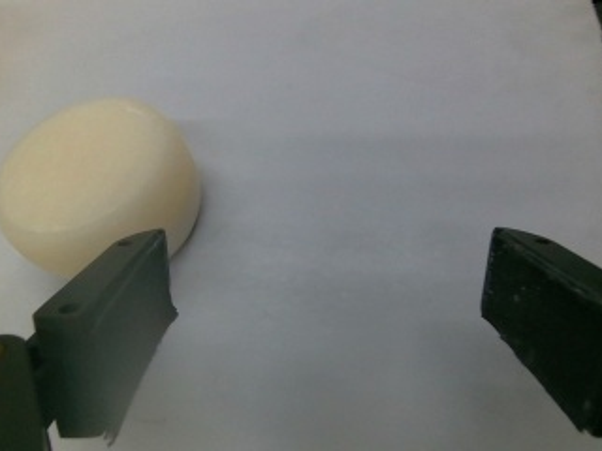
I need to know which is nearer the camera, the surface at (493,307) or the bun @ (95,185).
the surface at (493,307)

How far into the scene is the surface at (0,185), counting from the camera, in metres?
0.132 m

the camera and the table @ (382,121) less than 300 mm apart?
yes

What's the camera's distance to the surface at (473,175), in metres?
0.153 m

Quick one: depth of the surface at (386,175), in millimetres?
158 mm

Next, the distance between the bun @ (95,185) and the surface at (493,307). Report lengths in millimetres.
119 mm

